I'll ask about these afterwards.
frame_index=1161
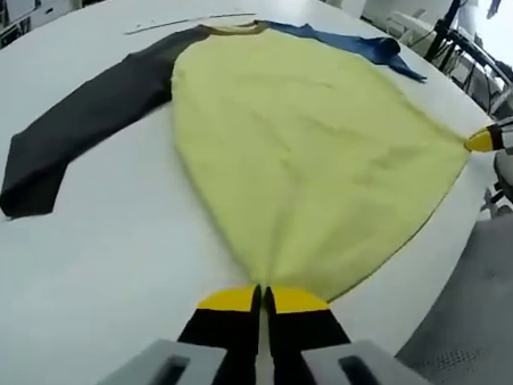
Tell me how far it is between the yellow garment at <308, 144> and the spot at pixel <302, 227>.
approximately 7.8 centimeters

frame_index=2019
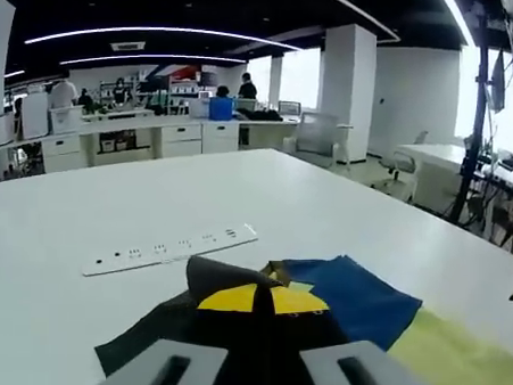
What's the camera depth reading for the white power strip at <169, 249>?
approximately 35.3 centimeters

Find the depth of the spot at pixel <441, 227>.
approximately 44.5 centimeters

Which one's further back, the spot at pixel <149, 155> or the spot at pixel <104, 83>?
the spot at pixel <104, 83>

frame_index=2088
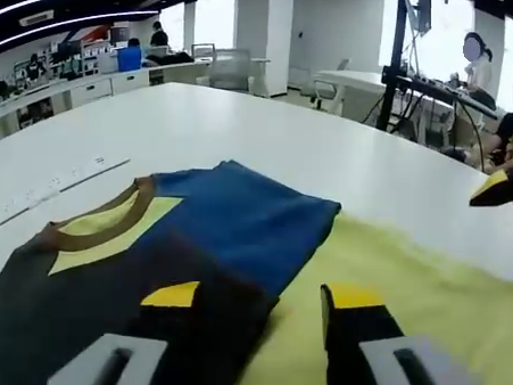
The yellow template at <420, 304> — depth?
approximately 13.4 centimeters

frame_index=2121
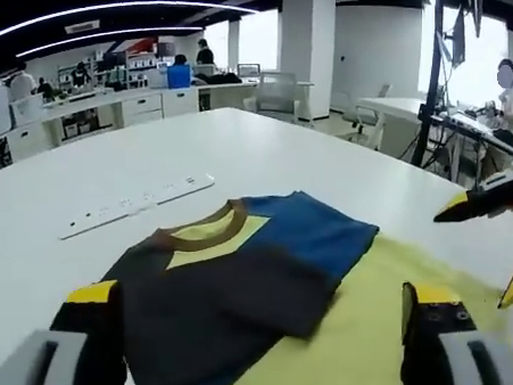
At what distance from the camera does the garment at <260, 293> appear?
approximately 22.2 centimeters

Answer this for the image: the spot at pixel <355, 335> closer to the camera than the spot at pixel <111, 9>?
yes

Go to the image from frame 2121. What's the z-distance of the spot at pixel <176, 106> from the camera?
approximately 214.8 centimeters

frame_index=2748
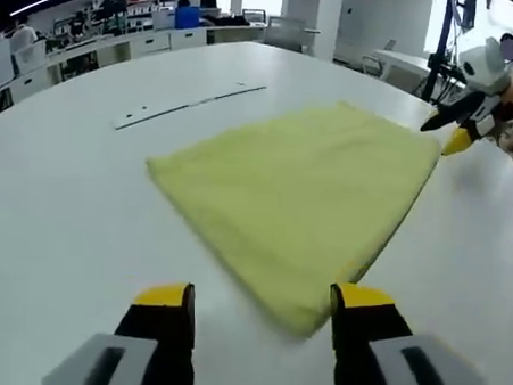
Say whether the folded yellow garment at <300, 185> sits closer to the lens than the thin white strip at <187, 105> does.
yes

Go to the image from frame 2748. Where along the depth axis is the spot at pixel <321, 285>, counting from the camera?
approximately 14.6 centimeters

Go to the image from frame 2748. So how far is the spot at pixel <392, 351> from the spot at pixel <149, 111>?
approximately 39.3 centimeters

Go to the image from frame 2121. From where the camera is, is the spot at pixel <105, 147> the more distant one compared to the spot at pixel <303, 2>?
no

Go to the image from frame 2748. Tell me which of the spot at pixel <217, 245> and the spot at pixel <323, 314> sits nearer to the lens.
the spot at pixel <323, 314>

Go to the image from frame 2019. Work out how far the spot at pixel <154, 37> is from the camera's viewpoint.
approximately 458.7 centimeters

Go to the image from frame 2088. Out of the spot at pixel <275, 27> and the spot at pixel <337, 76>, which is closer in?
the spot at pixel <337, 76>

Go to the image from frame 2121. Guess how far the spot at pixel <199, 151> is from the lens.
approximately 56.7 centimeters

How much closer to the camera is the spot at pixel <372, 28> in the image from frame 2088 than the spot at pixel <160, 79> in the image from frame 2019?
167.7 centimeters

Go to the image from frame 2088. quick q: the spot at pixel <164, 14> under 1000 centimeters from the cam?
yes

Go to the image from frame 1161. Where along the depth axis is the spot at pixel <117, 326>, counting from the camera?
approximately 11.1 centimeters

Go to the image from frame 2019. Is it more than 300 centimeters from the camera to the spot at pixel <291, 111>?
yes

